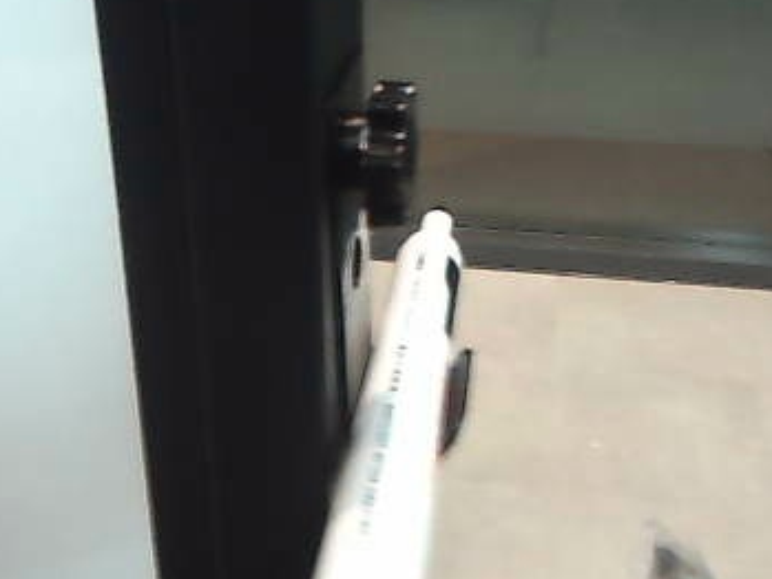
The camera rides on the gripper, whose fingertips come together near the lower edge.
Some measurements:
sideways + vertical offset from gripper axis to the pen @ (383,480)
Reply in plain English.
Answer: The gripper should go 8 mm right and 34 mm down.
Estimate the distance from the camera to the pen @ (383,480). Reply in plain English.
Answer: Roughly 148 mm from the viewpoint.
